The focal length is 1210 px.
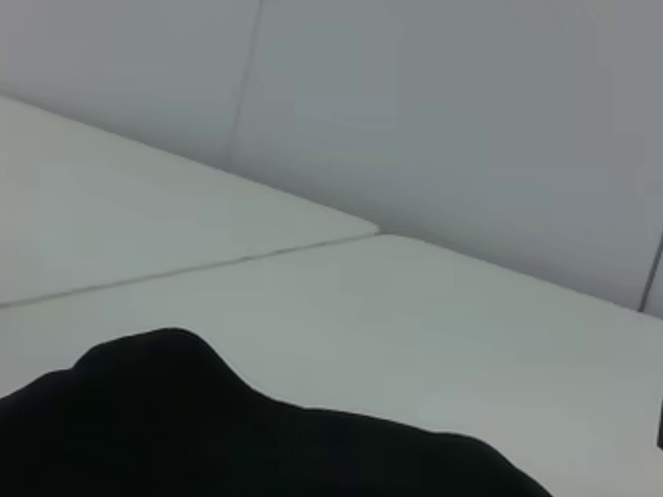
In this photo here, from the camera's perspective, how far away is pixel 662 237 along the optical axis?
867mm

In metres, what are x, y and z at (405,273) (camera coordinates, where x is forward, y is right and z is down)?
(0.829, 0.050, 0.017)

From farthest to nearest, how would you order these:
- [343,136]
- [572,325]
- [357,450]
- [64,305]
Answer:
[343,136] → [572,325] → [64,305] → [357,450]

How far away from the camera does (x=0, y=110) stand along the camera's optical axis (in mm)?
1033

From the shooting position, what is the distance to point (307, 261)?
0.80m

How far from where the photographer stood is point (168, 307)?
2.096 feet

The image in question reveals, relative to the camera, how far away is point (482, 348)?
0.70m

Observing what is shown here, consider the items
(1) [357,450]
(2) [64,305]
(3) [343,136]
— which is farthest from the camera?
(3) [343,136]

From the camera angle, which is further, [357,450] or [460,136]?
[460,136]

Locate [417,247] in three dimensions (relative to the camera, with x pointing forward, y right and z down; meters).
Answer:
(0.909, 0.063, -0.001)

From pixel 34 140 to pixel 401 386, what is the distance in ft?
1.53

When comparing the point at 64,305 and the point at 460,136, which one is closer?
the point at 64,305

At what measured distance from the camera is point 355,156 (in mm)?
957

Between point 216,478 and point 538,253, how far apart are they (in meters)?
0.52

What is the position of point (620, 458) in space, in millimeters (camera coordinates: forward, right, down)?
(577, 132, 97)

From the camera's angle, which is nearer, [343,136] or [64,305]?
[64,305]

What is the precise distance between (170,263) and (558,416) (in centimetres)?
24.3

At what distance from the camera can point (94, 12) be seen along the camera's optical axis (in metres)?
1.04

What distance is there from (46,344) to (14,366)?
0.03 meters

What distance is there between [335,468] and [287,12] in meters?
0.57

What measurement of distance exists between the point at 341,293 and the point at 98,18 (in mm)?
429

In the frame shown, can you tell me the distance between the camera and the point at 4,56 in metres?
1.09

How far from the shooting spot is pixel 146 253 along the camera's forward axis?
724 mm
